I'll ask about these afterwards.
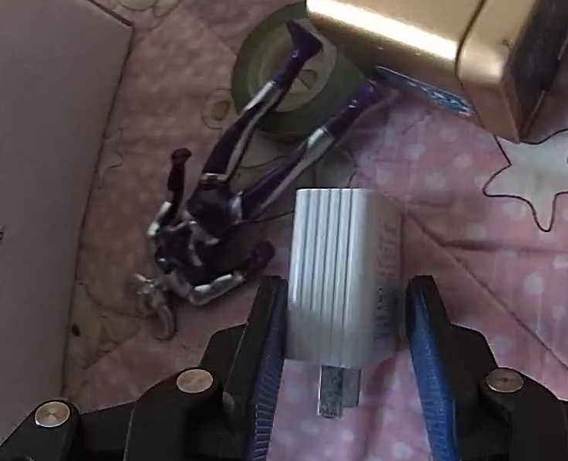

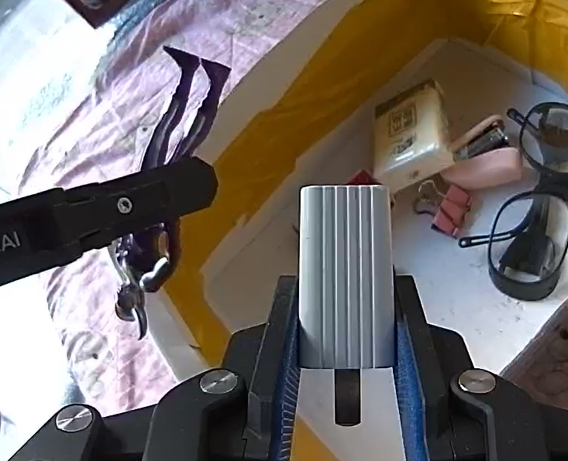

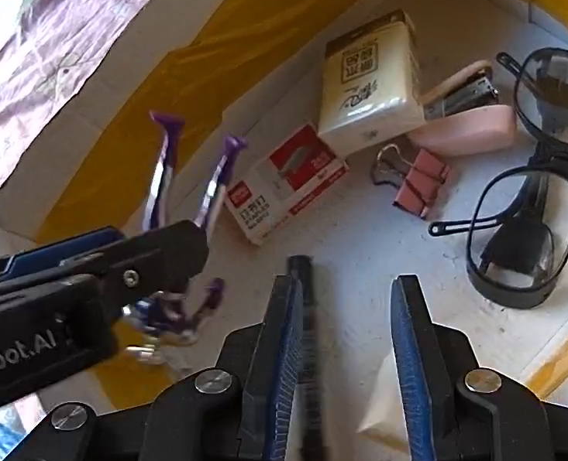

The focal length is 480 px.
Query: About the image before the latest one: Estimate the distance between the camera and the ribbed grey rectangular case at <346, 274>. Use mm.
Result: 105 mm
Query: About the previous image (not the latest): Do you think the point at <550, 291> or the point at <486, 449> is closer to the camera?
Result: the point at <486, 449>
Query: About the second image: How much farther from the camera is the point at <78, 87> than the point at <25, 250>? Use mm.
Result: 506 mm
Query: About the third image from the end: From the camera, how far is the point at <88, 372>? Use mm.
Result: 192 mm
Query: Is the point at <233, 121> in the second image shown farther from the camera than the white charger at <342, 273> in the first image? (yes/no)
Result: yes
